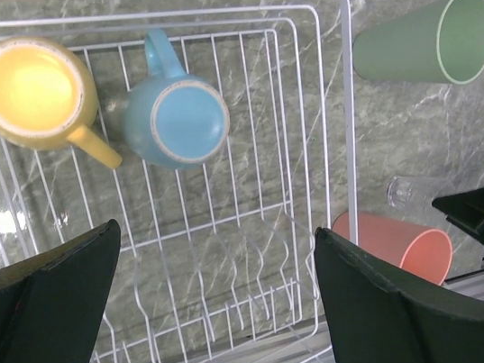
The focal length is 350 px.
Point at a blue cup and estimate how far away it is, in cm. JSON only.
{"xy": [176, 119], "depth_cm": 24.2}
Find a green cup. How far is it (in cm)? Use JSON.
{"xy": [397, 44], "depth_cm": 37.5}
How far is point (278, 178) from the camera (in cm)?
43.9
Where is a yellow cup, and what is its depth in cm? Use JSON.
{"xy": [36, 95], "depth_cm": 20.6}
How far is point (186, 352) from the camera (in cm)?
43.6
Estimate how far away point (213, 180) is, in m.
0.40
